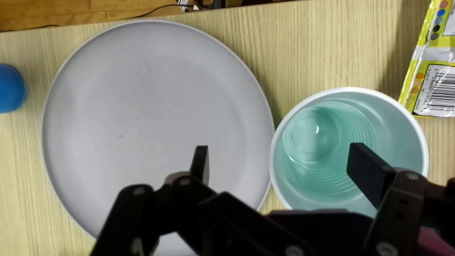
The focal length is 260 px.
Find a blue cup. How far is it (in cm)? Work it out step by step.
Location: (11, 80)
Opposite edges: (12, 67), (12, 110)
Size in pixels = 110 - 67 = 43 px
Actual size ≈ 5.0 cm
Distance = focal length · actual size / size in pixels = 260 · 5.0 / 43 = 30.2 cm
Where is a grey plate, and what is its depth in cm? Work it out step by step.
Location: (155, 94)
Opposite edges: (42, 142), (266, 102)
Size in pixels = √((266 - 42)² + (142 - 102)²) = 228 px
Actual size ≈ 25.8 cm
Distance = focal length · actual size / size in pixels = 260 · 25.8 / 228 = 29.4 cm
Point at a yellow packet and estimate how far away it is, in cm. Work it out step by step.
Location: (427, 96)
Opposite edges: (426, 13), (426, 116)
Size in pixels = 116 - 13 = 103 px
Actual size ≈ 8.8 cm
Distance = focal length · actual size / size in pixels = 260 · 8.8 / 103 = 22.2 cm
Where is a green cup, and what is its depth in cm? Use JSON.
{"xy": [348, 115], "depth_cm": 23.3}
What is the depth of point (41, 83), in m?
0.30
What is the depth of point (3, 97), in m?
0.28
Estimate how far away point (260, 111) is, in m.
0.27
